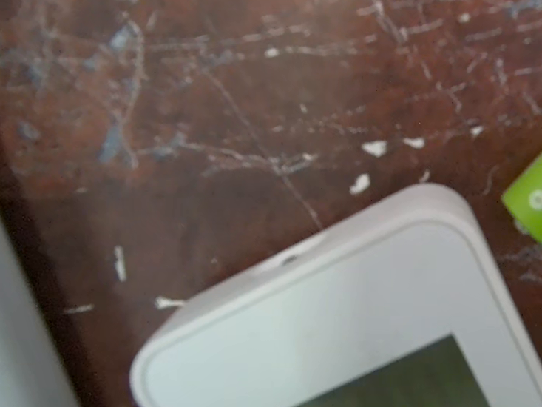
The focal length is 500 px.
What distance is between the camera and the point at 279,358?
2.84 inches

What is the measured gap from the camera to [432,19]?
0.069 m

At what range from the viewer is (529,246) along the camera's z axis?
7.4 cm

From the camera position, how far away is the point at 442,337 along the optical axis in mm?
65

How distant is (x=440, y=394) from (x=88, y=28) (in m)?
0.071

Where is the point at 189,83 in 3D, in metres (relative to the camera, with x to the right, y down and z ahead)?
(-0.011, -0.017, 0.082)

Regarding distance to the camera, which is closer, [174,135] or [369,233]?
[369,233]

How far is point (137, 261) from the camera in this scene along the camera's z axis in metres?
0.095

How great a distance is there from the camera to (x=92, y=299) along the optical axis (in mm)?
100

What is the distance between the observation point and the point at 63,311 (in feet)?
0.335

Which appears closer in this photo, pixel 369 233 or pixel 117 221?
pixel 369 233

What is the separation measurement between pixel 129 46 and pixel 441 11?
45mm

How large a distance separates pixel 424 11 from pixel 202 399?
2.39 inches

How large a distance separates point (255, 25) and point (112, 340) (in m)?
0.058

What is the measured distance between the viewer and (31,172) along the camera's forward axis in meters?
0.094

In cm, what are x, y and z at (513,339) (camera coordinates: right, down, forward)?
(3.3, 1.8, 6.2)

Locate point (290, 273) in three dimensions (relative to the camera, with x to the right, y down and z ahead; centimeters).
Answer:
(0.3, 0.9, 6.8)

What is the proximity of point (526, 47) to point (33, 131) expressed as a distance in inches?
2.98

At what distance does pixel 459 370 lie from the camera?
2.60 inches

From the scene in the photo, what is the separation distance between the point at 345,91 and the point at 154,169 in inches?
1.29
